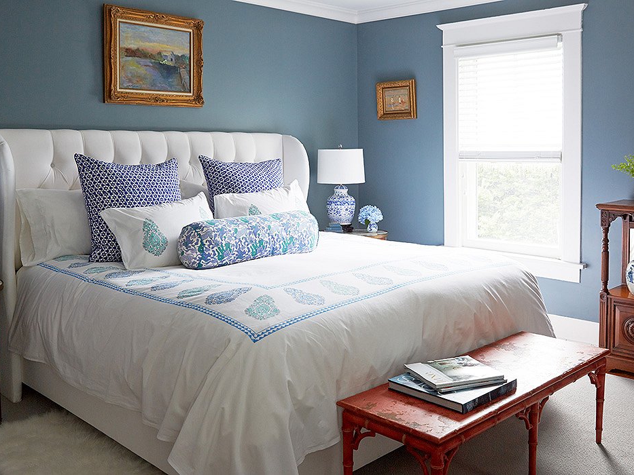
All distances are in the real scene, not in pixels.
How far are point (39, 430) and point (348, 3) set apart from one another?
3.79 meters

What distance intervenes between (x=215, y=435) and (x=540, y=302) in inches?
77.1

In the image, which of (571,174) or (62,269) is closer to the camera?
(62,269)

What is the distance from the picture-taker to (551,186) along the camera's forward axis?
460 cm

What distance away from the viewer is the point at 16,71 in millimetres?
3768

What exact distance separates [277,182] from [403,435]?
253 cm

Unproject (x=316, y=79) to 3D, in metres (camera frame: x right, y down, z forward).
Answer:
(-0.01, -1.28, 5.41)

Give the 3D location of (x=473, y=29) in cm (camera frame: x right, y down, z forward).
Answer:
(114, -151, 482)

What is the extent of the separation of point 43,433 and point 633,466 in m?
2.62

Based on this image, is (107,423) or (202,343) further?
(107,423)

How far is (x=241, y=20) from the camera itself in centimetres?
484

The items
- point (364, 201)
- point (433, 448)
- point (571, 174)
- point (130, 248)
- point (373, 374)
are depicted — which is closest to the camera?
point (433, 448)

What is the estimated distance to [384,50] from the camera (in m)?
5.47

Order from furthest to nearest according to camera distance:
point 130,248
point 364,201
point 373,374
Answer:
1. point 364,201
2. point 130,248
3. point 373,374

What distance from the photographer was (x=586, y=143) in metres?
4.31

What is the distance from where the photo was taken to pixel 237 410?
2121 mm

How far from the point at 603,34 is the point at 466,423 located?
3037 mm

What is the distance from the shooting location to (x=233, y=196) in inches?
155

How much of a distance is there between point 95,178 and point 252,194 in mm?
911

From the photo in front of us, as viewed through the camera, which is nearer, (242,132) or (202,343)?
(202,343)

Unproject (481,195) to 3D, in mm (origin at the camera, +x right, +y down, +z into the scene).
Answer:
(1253, -323, 5065)

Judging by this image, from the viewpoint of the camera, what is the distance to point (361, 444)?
2613 mm

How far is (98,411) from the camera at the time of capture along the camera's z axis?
9.79 ft
